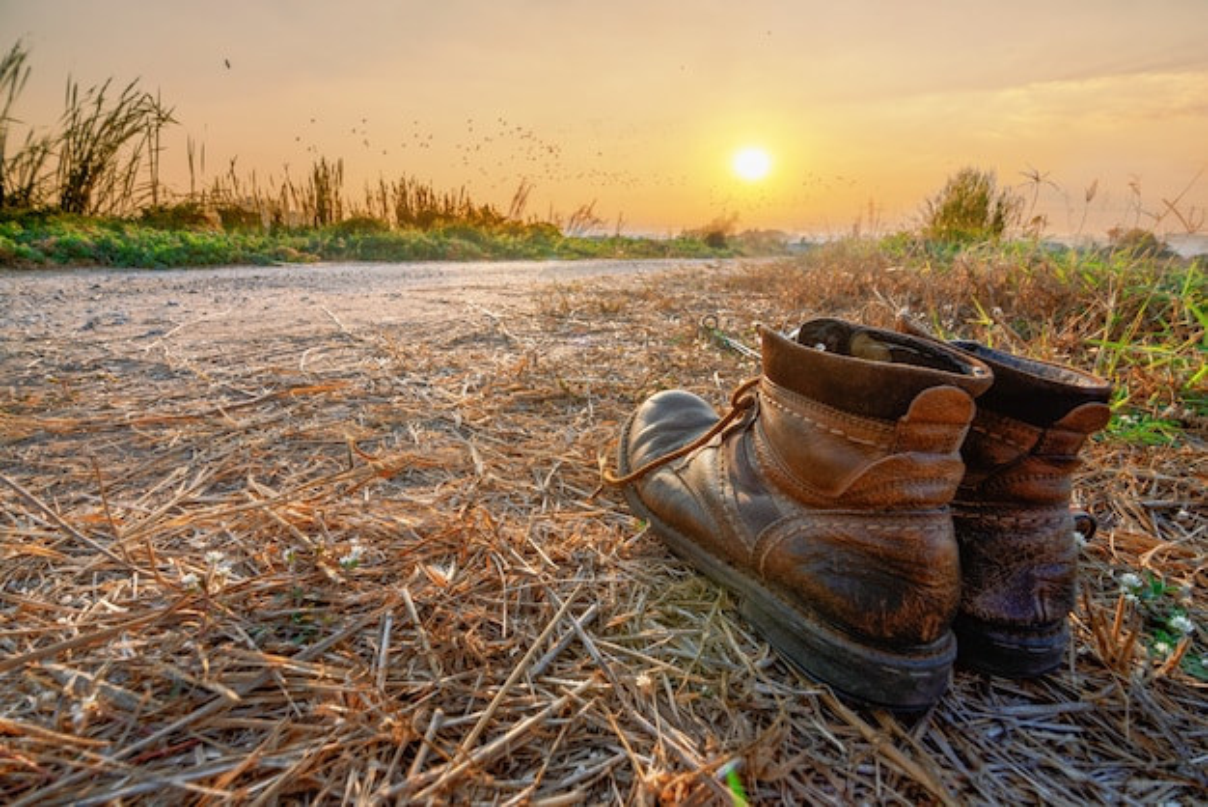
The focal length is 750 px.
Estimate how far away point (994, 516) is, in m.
0.449
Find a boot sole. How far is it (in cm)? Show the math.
Pixel: (815, 638)
Edge pixels: (626, 499), (934, 699)
Span in pixels = √((934 - 626)² + (699 - 499)²) = 367 px
Real span ≈ 20.4 cm
Depth = focal length · real span / span in pixels = 750 · 20.4 / 367 = 41.7 cm
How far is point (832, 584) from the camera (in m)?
0.421
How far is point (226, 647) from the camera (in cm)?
41.5
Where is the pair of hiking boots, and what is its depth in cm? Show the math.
Pixel: (880, 504)
Edge pixels: (618, 454), (1089, 535)
Span in pixels = √((1089 - 618)² + (535 - 454)²) = 478 px
Real span ≈ 27.8 cm
Depth = focal length · real span / span in pixels = 750 · 27.8 / 478 = 43.6 cm
